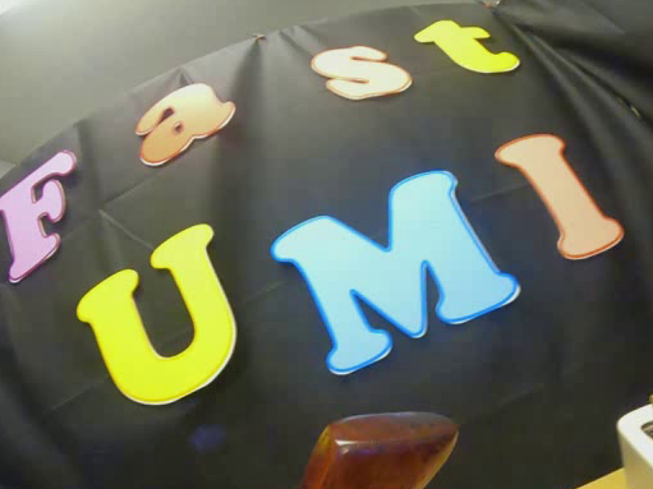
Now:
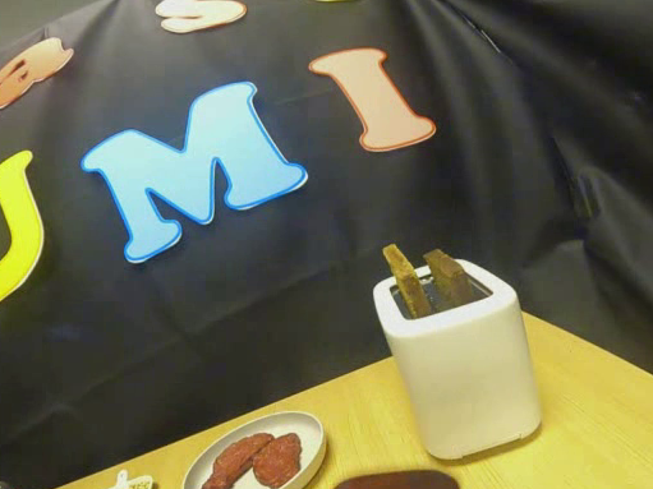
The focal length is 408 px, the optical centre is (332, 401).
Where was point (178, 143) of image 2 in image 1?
[382, 239]
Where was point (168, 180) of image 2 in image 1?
[374, 283]
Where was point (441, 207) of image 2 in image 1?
[629, 315]
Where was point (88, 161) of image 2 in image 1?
[279, 248]
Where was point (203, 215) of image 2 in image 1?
[415, 327]
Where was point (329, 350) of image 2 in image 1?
[540, 473]
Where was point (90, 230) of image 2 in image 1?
[283, 329]
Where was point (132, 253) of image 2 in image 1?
[336, 363]
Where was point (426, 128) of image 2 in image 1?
[614, 231]
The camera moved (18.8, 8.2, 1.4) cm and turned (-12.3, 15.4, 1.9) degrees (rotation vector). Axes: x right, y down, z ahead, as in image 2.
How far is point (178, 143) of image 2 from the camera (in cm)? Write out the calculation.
Match in image 1: (382, 239)
Lens distortion: too large to triangulate
Depth ~ 56.2 cm
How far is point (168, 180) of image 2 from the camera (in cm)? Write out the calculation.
Match in image 1: (374, 283)
Lens distortion: too large to triangulate
Depth ~ 59.0 cm
